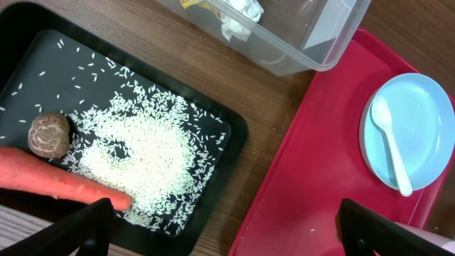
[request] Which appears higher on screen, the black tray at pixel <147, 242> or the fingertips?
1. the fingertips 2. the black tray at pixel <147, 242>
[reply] 1
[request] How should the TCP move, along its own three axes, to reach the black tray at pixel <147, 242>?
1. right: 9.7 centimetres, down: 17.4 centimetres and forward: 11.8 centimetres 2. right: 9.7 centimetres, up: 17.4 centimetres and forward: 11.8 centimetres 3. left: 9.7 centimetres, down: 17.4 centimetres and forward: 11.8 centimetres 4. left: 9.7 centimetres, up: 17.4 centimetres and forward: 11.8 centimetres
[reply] 3
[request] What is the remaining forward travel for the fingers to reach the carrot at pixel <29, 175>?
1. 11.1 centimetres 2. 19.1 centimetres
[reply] 1
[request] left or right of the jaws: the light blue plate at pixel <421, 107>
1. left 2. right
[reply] 2
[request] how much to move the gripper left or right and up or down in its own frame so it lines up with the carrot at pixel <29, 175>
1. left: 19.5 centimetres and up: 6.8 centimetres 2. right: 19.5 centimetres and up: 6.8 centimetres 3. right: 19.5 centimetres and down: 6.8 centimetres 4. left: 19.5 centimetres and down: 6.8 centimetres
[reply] 4
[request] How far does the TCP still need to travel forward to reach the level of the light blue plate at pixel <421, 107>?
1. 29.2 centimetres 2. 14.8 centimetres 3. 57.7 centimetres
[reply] 1
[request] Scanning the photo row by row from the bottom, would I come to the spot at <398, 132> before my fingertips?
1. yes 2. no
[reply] 2
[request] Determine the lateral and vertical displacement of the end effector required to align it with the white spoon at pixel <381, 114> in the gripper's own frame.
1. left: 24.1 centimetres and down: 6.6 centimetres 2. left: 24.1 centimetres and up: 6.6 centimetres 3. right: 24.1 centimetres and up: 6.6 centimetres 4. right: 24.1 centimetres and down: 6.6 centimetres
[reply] 4
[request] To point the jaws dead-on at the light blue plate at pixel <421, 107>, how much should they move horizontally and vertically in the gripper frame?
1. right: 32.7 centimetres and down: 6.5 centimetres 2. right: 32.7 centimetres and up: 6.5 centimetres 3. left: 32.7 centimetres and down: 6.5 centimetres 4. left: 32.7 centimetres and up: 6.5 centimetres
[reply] 1
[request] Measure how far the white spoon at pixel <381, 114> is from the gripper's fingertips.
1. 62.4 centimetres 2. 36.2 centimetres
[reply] 2
